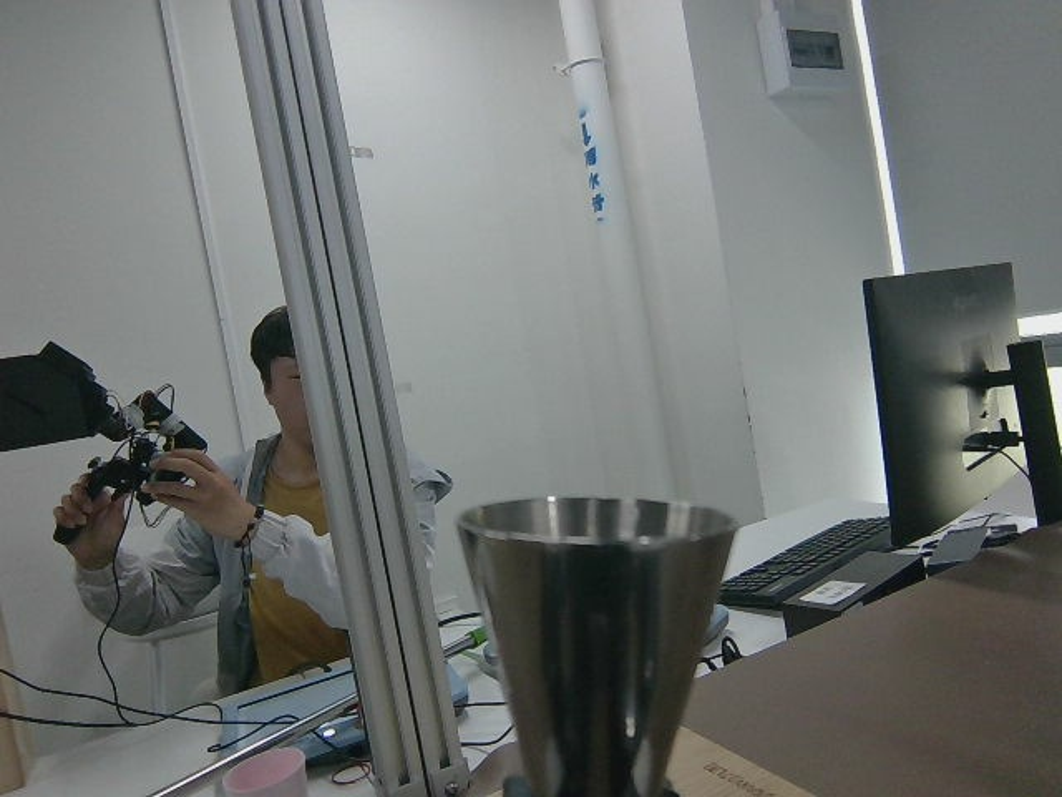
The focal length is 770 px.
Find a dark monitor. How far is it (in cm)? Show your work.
Location: (964, 391)
Edges: (950, 269), (977, 502)
Span in the image = √((977 - 950)² + (502 - 269)²) = 235 px
Physical span ≈ 31.6 cm
Distance from the camera = focal length · physical span / span in the image = 770 · 31.6 / 235 = 103.5 cm
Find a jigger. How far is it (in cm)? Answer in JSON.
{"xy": [594, 588], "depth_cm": 11.3}
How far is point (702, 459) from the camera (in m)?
2.569
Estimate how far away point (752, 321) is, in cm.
237.8
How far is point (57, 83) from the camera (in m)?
2.167
